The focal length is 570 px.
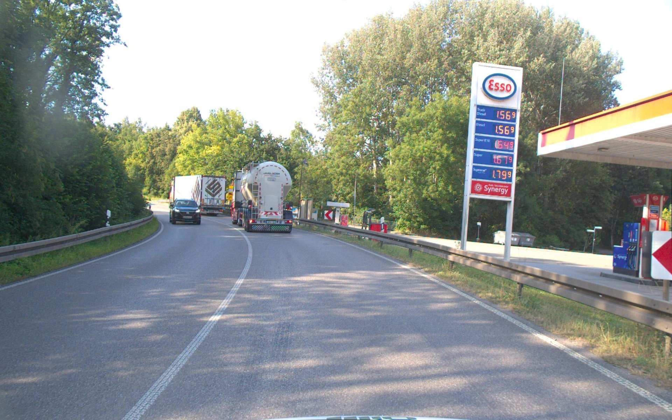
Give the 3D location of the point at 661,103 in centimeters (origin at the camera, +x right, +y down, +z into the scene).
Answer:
(918, -281, 1620)

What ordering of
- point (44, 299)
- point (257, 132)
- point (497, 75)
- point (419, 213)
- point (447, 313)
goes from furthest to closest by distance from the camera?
point (257, 132) > point (419, 213) > point (497, 75) > point (44, 299) > point (447, 313)

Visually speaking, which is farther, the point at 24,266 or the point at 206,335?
the point at 24,266

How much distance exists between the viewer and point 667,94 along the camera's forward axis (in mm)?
16002

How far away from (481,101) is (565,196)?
62.8 meters

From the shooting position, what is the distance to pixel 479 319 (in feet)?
26.0

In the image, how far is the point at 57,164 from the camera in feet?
65.8

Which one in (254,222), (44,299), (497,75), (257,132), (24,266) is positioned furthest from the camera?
(257,132)

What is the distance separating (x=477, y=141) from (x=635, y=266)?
8.04m

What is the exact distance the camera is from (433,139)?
60.4 metres

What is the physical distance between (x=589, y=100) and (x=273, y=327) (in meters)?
81.6

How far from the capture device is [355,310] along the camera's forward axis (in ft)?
28.1

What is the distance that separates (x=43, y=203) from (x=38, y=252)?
4512 mm

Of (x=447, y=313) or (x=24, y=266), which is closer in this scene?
(x=447, y=313)

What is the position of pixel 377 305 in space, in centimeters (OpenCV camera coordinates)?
(56, 149, 897)

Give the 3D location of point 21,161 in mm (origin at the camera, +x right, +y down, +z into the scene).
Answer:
(-8511, -1147, 15027)

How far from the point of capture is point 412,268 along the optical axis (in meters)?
14.5

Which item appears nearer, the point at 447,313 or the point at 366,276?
the point at 447,313

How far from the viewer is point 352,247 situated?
21.9 m

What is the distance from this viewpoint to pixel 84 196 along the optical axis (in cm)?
2164

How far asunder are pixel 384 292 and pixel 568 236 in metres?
75.3

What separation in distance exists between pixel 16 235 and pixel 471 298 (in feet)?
42.5

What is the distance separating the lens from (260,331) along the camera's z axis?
7041 millimetres
